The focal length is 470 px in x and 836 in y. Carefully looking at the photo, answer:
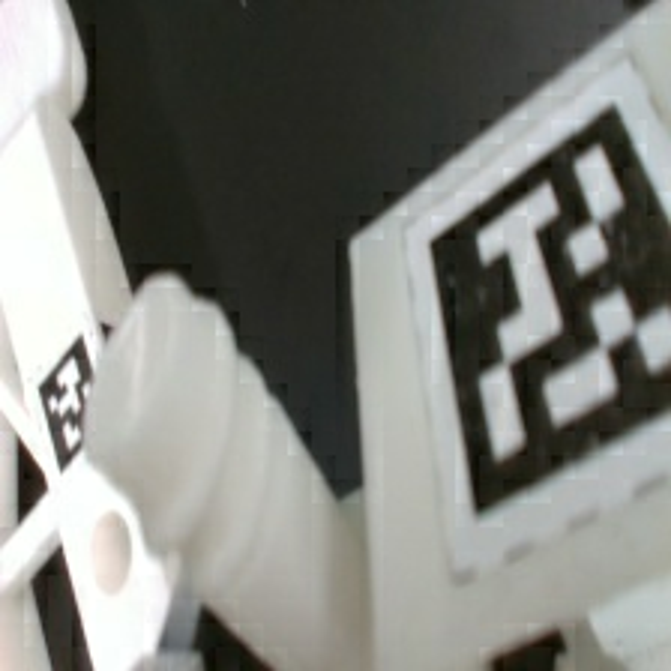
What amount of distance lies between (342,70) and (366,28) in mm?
13

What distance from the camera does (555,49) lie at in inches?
6.76

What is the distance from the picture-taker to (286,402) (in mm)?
180

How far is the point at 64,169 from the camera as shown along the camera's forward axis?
18.1 cm

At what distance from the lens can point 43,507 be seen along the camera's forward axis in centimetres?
16.8

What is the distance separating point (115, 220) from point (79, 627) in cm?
9.3

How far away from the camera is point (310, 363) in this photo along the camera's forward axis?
180 millimetres

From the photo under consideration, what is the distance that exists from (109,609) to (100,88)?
0.126 meters

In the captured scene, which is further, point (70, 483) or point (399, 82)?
point (399, 82)

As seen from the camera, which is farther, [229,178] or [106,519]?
[229,178]

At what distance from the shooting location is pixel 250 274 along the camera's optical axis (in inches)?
7.37

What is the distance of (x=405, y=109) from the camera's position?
0.181 m

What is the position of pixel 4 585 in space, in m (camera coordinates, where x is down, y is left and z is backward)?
(0.052, 0.122, -0.172)

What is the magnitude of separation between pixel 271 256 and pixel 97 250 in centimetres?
6.6

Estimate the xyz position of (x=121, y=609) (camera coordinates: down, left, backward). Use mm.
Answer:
(51, 71, -153)

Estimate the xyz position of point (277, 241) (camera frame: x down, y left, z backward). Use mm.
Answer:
(-20, 25, -186)

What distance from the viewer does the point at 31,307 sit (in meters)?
0.169

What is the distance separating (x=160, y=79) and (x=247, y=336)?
0.247 ft

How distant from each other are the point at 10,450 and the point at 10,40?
94 millimetres

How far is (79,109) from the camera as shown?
0.685 feet
